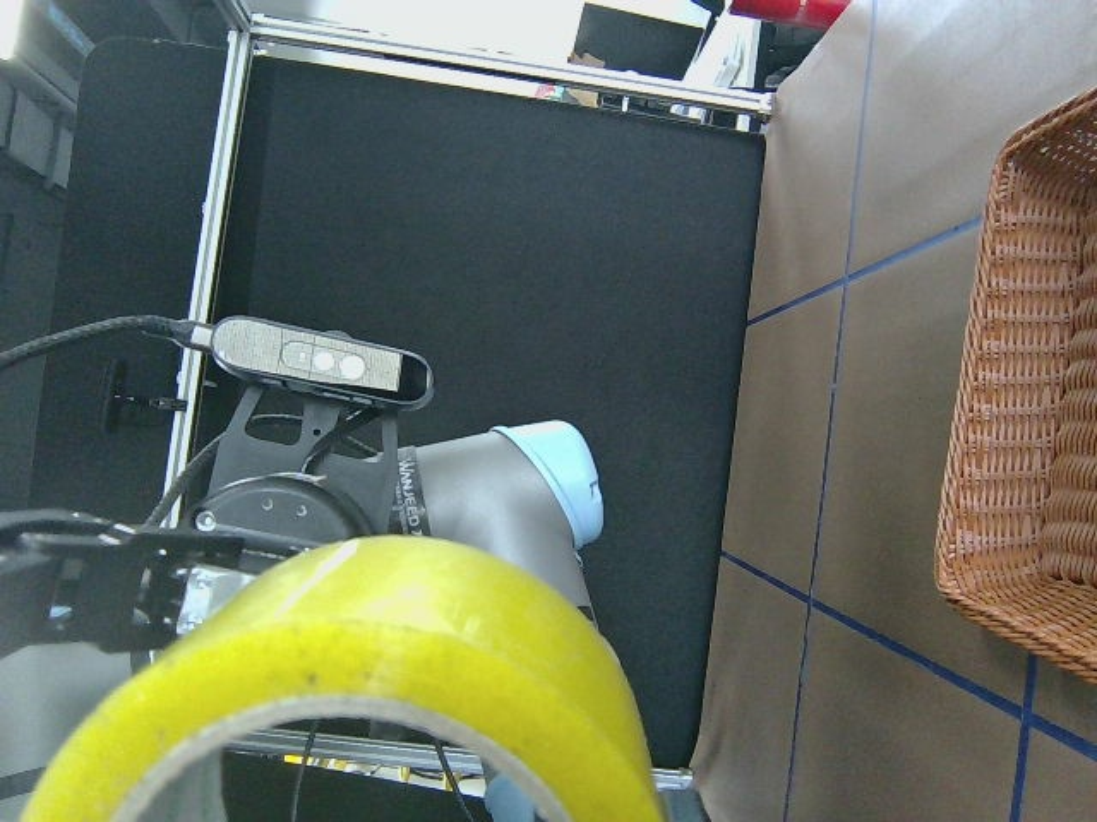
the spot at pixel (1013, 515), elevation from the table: 1 inch
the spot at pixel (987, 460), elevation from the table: 2 inches
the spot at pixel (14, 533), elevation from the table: 22 inches
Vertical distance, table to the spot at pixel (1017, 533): 1 inch
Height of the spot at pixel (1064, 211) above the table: 1 inch
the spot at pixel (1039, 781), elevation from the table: 0 inches
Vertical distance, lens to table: 16 inches
